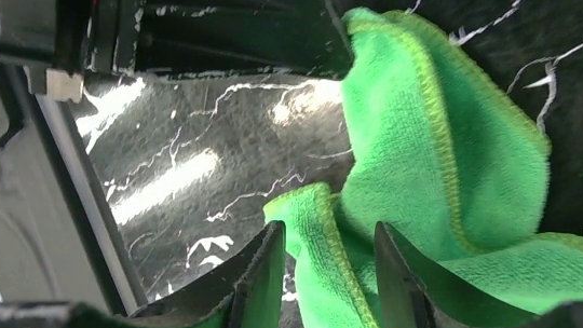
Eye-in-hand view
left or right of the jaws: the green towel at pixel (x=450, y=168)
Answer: right
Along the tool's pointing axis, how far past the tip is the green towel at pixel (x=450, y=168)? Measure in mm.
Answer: 15
